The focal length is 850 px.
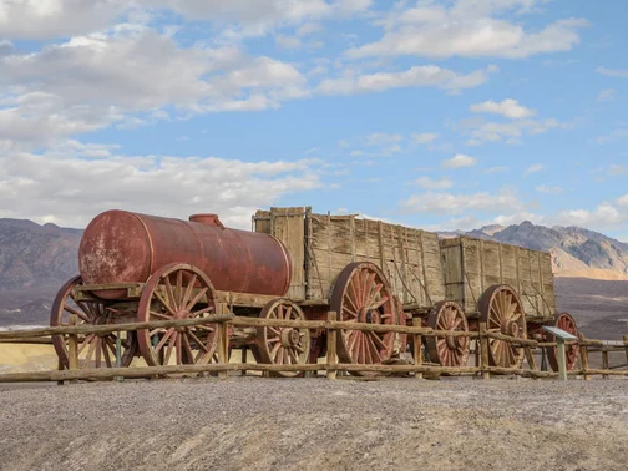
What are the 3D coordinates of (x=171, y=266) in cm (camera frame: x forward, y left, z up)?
(1304, 219, -47)

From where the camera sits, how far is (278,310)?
1503cm

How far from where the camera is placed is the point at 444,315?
18984 mm

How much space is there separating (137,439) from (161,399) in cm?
164

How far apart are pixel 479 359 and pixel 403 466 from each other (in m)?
12.3

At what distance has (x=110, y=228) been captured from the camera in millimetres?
13696

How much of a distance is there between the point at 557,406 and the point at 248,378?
6.03 meters

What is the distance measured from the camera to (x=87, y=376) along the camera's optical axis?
40.2ft

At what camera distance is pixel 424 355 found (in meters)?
23.1

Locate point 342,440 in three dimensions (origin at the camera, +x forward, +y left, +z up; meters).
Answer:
(6.88, -0.23, -1.66)

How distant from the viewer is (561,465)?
6093 millimetres

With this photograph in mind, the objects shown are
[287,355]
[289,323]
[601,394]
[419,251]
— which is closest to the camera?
[601,394]

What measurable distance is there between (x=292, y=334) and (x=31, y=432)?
6.50 meters

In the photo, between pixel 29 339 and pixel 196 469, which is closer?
pixel 196 469

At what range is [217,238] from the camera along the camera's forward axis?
14.6 meters

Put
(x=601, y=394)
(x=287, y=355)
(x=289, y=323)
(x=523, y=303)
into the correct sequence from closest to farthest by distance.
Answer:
(x=601, y=394) → (x=289, y=323) → (x=287, y=355) → (x=523, y=303)

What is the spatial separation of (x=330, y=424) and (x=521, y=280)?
54.7ft

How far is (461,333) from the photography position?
16.0 metres

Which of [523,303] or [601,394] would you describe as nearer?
[601,394]

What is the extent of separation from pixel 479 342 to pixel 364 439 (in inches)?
443

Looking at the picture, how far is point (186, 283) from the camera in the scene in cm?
1368

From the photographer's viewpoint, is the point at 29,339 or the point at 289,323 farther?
the point at 29,339

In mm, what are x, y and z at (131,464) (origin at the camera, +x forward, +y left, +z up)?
(7381, 1586, -1987)
